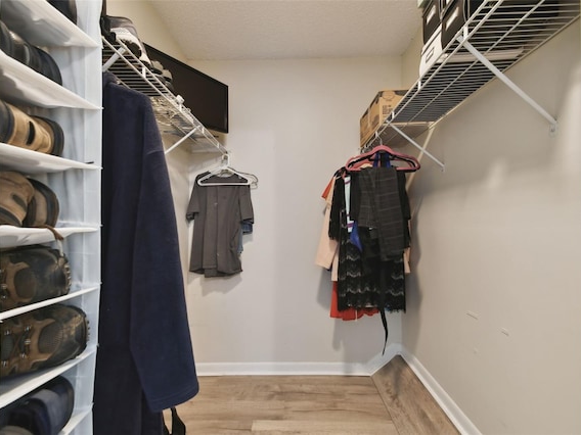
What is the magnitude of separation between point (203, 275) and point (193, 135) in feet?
3.52

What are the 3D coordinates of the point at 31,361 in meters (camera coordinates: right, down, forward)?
(-0.41, 0.23, 0.48)

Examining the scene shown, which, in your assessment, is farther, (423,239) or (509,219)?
(423,239)

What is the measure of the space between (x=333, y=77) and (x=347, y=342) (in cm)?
210

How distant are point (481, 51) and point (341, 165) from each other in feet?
4.43

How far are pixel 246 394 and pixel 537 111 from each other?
2195 mm

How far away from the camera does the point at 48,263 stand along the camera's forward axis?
505 millimetres

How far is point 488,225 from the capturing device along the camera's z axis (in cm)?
128

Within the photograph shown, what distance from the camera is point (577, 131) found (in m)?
0.87

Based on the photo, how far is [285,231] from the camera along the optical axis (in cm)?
236

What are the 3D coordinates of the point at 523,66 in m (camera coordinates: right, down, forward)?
(0.86, -0.56, 1.10)

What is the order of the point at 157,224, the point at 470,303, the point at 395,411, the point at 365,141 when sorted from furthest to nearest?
1. the point at 365,141
2. the point at 395,411
3. the point at 470,303
4. the point at 157,224

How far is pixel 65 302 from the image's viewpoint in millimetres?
565

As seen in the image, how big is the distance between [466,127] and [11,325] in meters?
1.73

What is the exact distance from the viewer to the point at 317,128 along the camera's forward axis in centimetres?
236

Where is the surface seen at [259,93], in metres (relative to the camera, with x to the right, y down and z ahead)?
(-0.25, -0.99, 2.38)

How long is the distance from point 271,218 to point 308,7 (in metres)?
1.43

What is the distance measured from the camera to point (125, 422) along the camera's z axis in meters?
0.67

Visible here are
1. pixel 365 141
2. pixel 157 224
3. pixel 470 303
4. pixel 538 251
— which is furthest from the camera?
pixel 365 141

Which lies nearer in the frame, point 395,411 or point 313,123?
point 395,411

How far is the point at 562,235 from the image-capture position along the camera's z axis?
36.7 inches

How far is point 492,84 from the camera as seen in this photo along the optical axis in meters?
1.26

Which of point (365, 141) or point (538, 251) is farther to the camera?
point (365, 141)
